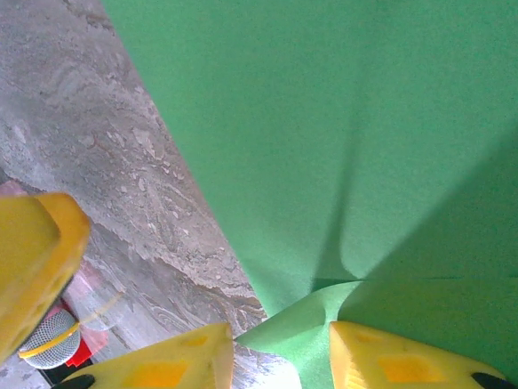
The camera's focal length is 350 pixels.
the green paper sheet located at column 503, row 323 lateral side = right
